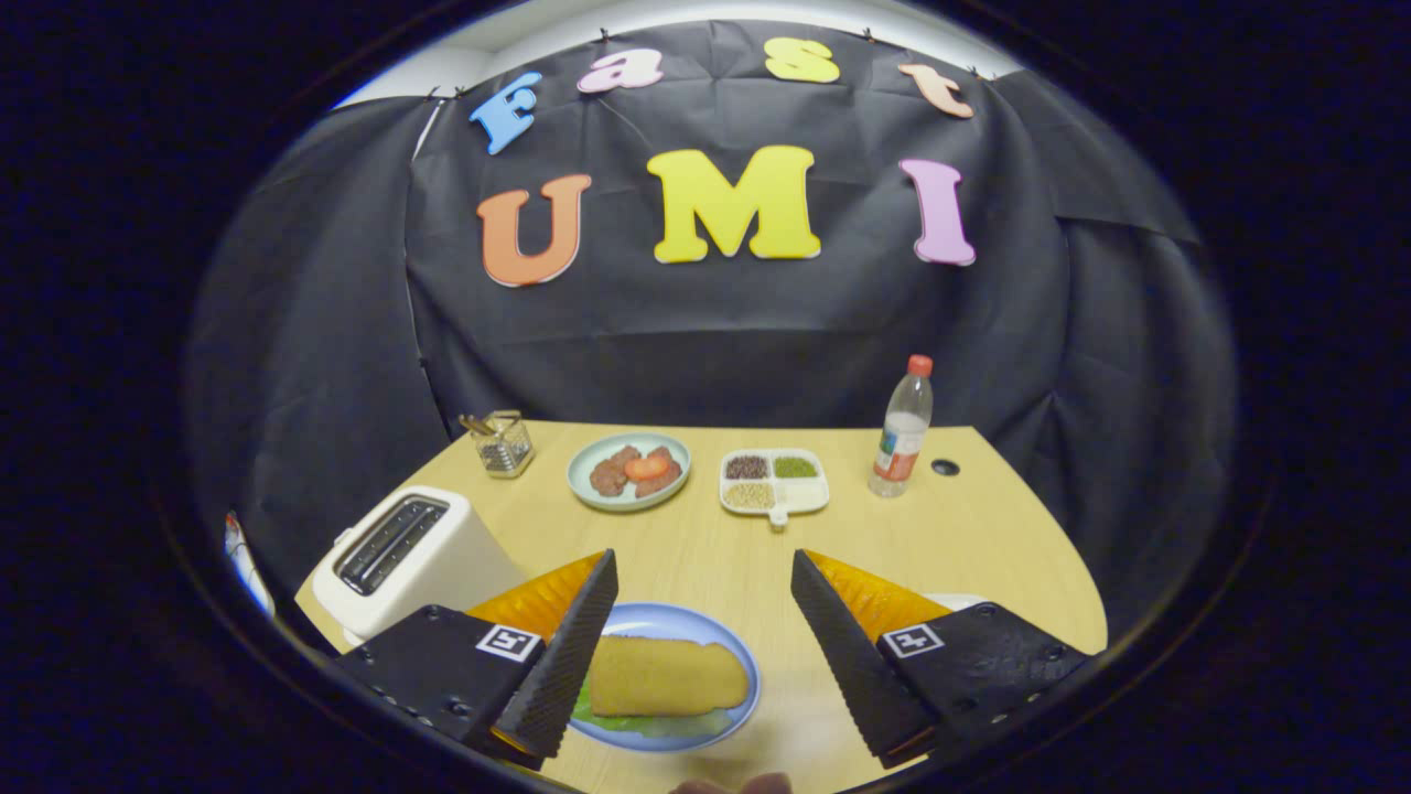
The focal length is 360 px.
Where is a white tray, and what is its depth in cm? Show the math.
Pixel: (800, 492)
Edge pixels: (719, 488), (827, 488)
Span in pixels = 827 - 719 = 108 px
Physical span ≈ 15.7 cm
Distance from the camera = focal length · physical span / span in pixels = 360 · 15.7 / 108 = 52.3 cm
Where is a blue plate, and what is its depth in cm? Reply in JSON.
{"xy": [644, 619], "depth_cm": 27.2}
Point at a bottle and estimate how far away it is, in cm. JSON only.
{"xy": [908, 409], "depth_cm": 41.4}
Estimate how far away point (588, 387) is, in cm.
80.7
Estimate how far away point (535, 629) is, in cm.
7.3
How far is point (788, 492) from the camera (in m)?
0.48
